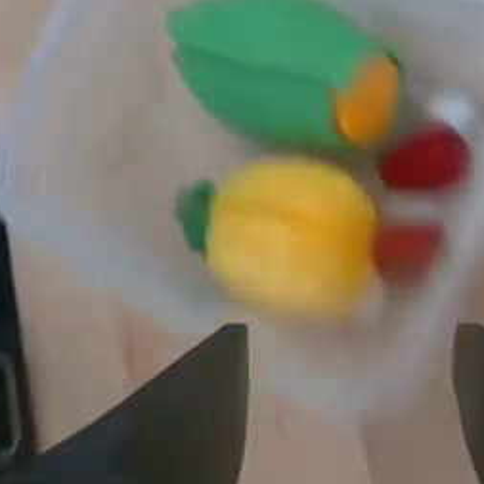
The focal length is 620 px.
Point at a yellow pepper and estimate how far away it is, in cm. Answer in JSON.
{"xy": [278, 226], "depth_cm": 17.6}
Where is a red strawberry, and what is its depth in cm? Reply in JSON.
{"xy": [427, 159], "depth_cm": 19.4}
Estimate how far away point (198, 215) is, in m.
0.203
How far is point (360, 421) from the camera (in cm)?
20.4
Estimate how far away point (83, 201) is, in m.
0.269
